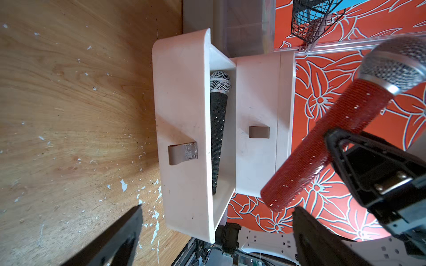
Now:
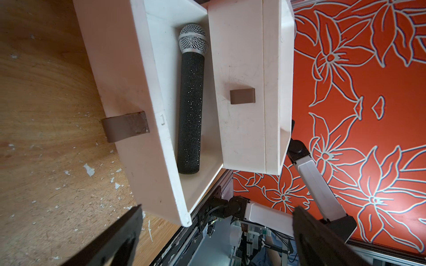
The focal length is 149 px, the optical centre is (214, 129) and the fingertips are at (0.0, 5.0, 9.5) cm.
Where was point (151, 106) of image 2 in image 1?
[204, 139]
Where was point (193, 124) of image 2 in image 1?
[215, 152]
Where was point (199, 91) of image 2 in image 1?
[222, 124]
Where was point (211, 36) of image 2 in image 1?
[237, 83]
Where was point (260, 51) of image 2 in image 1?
[276, 99]
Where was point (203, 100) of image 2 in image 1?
[224, 131]
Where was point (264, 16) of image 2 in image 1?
[281, 75]
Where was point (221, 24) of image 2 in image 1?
[247, 76]
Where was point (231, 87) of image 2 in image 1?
[250, 124]
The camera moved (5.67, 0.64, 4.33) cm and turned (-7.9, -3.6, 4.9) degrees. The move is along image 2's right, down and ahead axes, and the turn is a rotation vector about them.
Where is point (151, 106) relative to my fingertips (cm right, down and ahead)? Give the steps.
Same point in image 1: (204, 139)
Lens distortion: small
Without the rotation = (204, 139) rotated by (7.9, 3.6, -4.9) degrees = (213, 119)
Parallax in x = 213 - 151 = 62 px
Pixels from centre = 213 - 214 = -1 px
Depth = (focal length * move right - pixels from centre * move ahead) / parallax = (149 * 5.67 - (-1) * 4.33) / 62 = (844.83 - (-4.33)) / 62 = 849.16 / 62 = 13.7 cm
Right of the camera ≈ -5.8 cm
Down from the camera ≈ -1.9 cm
Offset = (right, down, depth) - fingertips = (-5.8, -1.9, 13.7) - (0.0, 5.0, 9.5) = (-5.8, -6.9, 4.2) cm
Would the fingertips close on that exact spot? no
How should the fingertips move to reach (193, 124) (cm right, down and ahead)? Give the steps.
Same point in image 1: (215, 152)
Lens distortion: small
Without the rotation = (215, 152) rotated by (7.9, 3.6, -4.9) degrees = (225, 131)
Parallax in x = 225 - 193 = 32 px
Pixels from centre = 225 - 214 = 11 px
Depth = (focal length * move right - pixels from centre * move ahead) / parallax = (149 * 5.67 - 11 * 4.33) / 32 = (844.83 - 47.63) / 32 = 797.2 / 32 = 24.9 cm
Right of the camera ≈ -3.5 cm
Down from the camera ≈ -0.6 cm
Offset = (right, down, depth) - fingertips = (-3.5, -0.6, 24.9) - (0.0, 5.0, 9.5) = (-3.5, -5.6, 15.4) cm
Would the fingertips close on that exact spot? no
